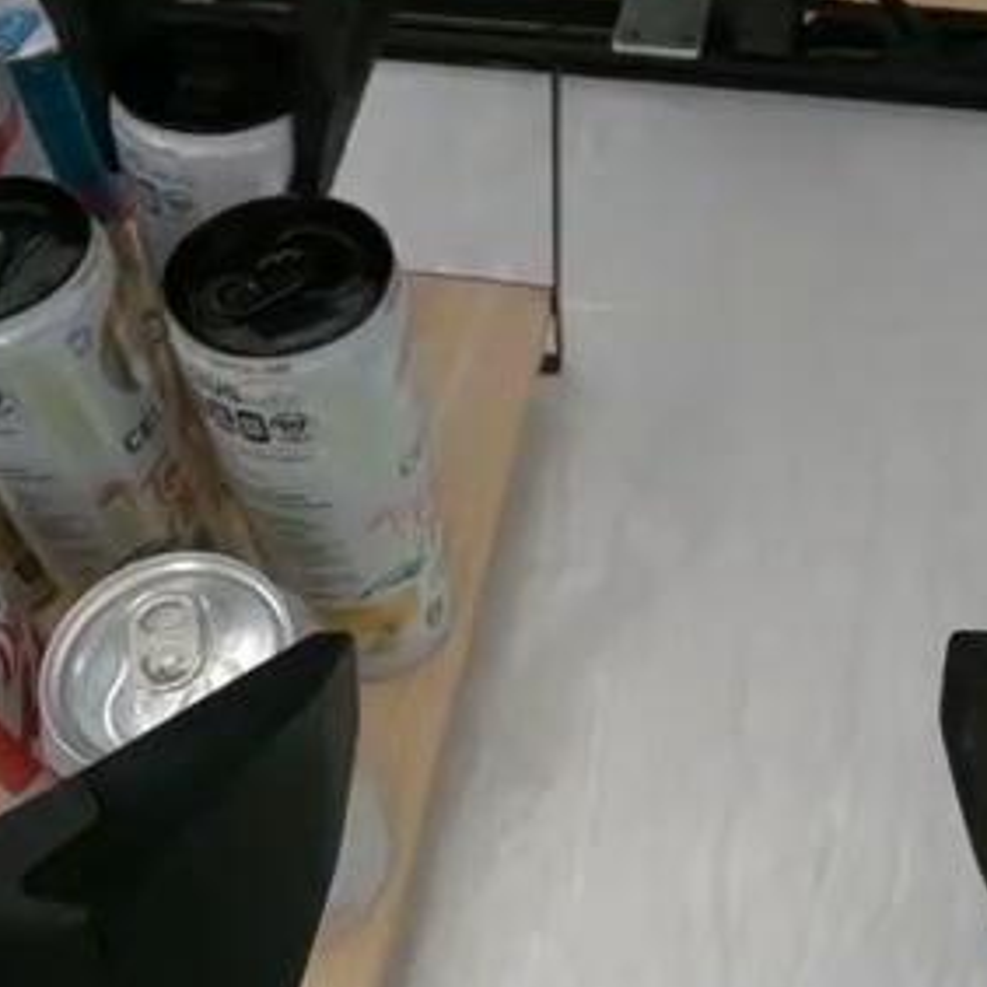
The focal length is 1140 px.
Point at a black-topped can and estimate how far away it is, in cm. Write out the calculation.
Position in the image: (285, 278)
Edge pixels: (224, 475), (416, 399)
Size in pixels = sqrt((416 - 224)**2 + (475 - 399)**2) = 206 px
Physical size ~ 5.2 cm
Distance = focal length * physical size / size in pixels = 1140 * 5.2 / 206 = 28.8 cm
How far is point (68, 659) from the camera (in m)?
0.240
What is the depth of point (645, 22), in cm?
65.6
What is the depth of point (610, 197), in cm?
58.7
